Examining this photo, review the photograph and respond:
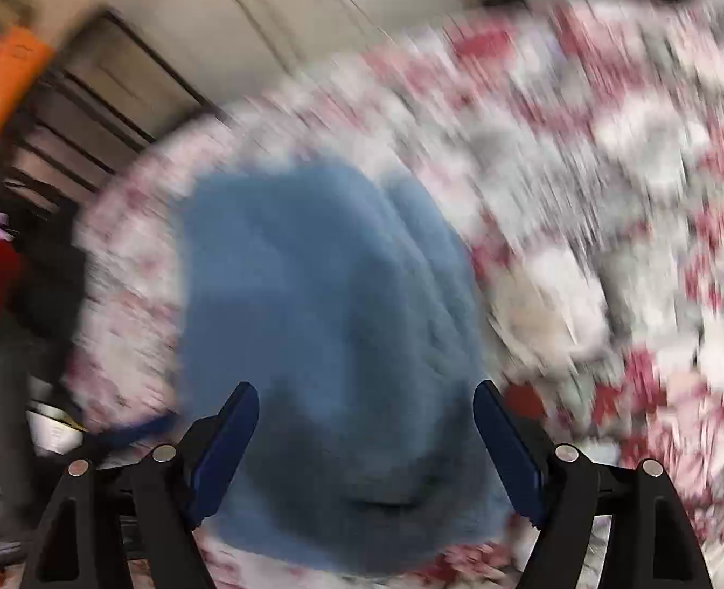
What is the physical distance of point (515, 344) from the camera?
0.164m

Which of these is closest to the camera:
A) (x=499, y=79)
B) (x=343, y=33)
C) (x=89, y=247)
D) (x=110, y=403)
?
(x=499, y=79)

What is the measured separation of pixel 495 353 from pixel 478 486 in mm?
72

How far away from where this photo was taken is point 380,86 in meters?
0.231

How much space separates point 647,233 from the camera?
0.450ft

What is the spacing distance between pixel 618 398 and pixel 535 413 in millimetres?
47

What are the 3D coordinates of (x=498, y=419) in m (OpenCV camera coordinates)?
(0.042, 0.038, 0.091)

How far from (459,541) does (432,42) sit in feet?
1.124

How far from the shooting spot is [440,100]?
212 mm

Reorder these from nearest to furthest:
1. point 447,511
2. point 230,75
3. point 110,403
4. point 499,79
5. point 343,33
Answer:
point 447,511
point 499,79
point 110,403
point 343,33
point 230,75

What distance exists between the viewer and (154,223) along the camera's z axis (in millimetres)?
353

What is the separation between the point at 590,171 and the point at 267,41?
752mm

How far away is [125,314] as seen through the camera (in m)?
0.336

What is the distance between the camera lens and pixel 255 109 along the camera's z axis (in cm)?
32.9

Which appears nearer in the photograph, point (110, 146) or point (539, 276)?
point (539, 276)

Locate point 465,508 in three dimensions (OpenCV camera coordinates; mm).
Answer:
(47, 99, 124)

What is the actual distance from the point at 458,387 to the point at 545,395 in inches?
2.05

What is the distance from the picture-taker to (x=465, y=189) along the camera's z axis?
0.206 metres

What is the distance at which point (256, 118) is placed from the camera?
0.317m

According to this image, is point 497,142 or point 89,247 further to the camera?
point 89,247

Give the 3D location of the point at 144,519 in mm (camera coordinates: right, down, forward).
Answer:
(-46, 47, 46)

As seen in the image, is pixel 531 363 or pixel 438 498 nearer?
pixel 438 498

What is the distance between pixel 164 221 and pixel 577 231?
41.1 centimetres
